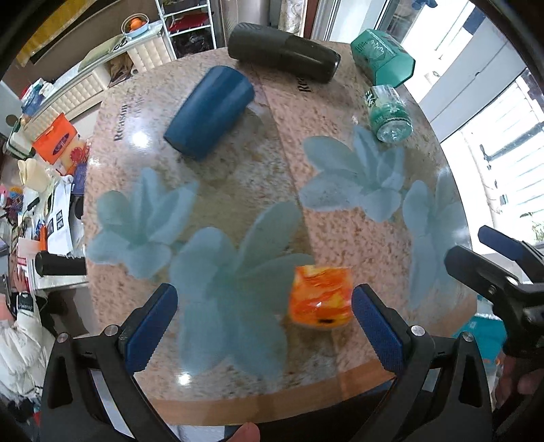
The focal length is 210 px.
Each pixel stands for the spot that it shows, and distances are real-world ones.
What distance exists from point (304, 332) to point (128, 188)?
0.994ft

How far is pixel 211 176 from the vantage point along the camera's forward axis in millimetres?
252

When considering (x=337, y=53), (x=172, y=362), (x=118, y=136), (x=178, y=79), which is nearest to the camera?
(x=172, y=362)

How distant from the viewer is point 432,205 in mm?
259

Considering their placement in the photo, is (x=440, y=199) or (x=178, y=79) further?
(x=178, y=79)

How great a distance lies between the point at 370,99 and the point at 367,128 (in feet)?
0.162

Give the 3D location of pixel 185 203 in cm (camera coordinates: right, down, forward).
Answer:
(-10.2, -2.8, 24.5)

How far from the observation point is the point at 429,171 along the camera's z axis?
27.0cm

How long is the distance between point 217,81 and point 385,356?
0.937 feet

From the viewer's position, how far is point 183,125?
203mm

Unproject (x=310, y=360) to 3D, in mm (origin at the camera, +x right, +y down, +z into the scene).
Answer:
(53, 167, 216)

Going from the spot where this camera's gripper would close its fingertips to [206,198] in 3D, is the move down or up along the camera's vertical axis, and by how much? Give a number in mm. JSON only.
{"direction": "up", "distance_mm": 69}

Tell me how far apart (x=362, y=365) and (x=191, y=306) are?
0.238 metres

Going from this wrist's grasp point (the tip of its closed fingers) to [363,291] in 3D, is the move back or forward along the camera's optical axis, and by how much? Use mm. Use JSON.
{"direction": "back", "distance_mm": 32}

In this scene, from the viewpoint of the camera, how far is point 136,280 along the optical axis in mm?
225

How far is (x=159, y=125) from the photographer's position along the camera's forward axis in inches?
10.42

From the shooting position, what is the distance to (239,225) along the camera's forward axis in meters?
0.242

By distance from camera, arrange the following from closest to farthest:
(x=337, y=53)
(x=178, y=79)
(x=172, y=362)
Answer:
(x=172, y=362) < (x=337, y=53) < (x=178, y=79)

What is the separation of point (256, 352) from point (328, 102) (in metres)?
0.373

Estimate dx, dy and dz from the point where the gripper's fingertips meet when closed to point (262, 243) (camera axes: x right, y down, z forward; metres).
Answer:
(-0.006, -0.015, 0.109)

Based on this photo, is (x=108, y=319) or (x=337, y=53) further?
(x=337, y=53)

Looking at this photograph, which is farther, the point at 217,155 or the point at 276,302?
the point at 217,155

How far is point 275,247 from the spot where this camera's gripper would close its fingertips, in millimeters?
110

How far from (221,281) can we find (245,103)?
22.3cm

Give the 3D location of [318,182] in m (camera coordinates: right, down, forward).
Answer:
(0.065, -0.056, 0.256)

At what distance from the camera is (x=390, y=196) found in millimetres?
257

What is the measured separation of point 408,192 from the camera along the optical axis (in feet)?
0.852
